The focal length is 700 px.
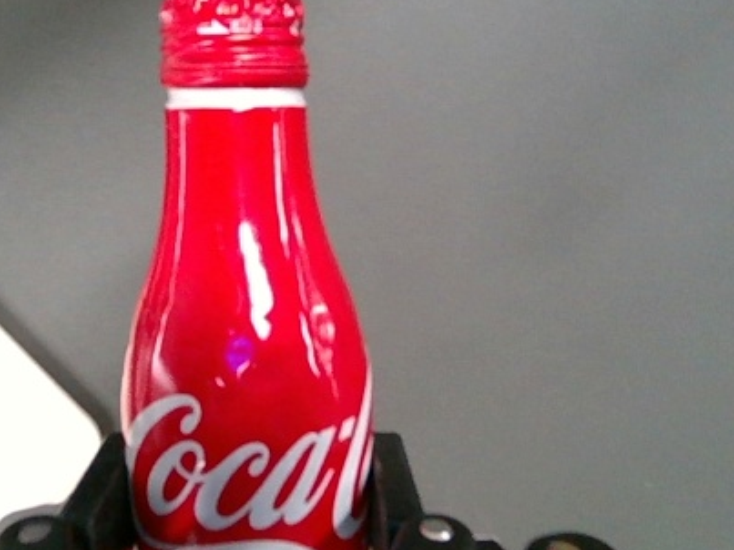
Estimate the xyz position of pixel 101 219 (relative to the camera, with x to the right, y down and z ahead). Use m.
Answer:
(-0.171, -0.035, 0.434)

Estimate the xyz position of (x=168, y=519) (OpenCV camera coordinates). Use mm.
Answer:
(-37, 46, 131)

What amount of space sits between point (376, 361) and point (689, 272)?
0.751 feet

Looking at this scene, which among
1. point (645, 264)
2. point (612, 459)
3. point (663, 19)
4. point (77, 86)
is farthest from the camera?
point (612, 459)

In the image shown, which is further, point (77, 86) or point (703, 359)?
point (703, 359)

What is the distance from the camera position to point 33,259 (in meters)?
0.433

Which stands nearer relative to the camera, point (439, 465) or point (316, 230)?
point (316, 230)

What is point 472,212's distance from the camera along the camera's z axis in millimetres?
478

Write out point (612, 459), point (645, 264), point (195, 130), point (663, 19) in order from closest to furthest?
point (195, 130) → point (663, 19) → point (645, 264) → point (612, 459)

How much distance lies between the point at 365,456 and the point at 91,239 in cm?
35.0

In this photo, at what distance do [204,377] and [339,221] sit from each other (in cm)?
34.2

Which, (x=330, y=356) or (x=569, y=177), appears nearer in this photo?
(x=330, y=356)

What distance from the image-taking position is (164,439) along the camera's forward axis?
127mm

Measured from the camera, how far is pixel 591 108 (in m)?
0.473

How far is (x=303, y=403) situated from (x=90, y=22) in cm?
36.0

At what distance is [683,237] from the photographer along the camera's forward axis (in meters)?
0.510

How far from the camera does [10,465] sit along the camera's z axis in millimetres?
463

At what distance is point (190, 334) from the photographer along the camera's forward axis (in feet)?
0.413

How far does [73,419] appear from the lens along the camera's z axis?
464 millimetres

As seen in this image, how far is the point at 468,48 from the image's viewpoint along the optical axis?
44.7 centimetres

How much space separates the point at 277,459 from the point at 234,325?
0.084 feet

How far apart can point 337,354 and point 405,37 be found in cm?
34.8

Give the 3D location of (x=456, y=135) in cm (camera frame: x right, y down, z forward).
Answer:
(5.7, -9.1, 46.1)
